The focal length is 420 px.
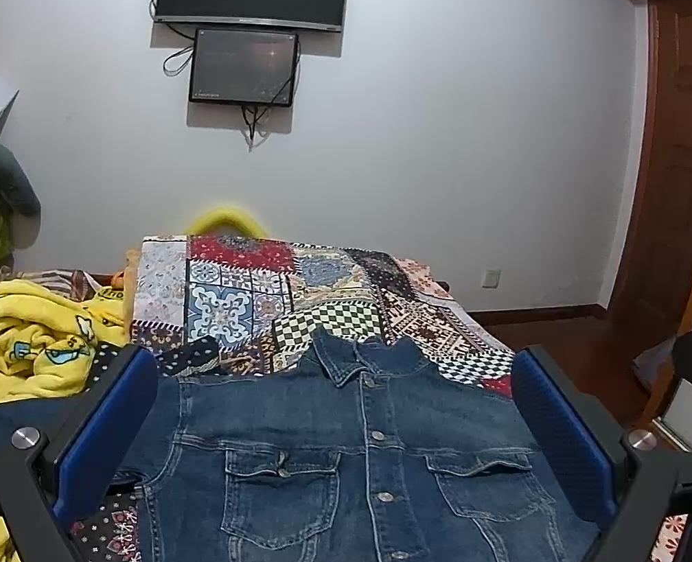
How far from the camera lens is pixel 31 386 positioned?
0.46m

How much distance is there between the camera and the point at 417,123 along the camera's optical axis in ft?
5.39

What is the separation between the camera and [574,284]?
2174mm

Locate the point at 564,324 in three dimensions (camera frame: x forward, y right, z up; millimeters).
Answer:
(2135, 1226, -276)

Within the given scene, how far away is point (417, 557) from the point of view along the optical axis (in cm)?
28.3

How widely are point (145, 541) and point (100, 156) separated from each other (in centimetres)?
155.2

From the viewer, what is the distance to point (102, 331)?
0.63 m

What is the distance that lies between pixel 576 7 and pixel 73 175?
98.62 inches

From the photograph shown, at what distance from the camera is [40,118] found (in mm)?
1294

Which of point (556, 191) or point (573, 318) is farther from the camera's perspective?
point (573, 318)

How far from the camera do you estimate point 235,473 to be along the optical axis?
415mm

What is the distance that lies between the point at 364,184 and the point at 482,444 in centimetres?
136.2

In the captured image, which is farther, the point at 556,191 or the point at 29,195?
the point at 556,191

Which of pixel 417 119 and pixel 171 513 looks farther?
pixel 417 119

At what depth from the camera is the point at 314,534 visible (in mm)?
335

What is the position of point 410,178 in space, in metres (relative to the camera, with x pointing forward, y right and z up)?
(1.736, 0.278, 0.431)

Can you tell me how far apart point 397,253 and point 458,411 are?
1345 mm

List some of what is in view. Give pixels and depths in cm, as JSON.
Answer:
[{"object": "yellow blanket", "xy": [36, 343], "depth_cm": 49.7}, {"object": "patchwork bed cover", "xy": [291, 287], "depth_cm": 88.6}, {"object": "blue denim jacket", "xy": [352, 501], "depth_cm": 38.4}]
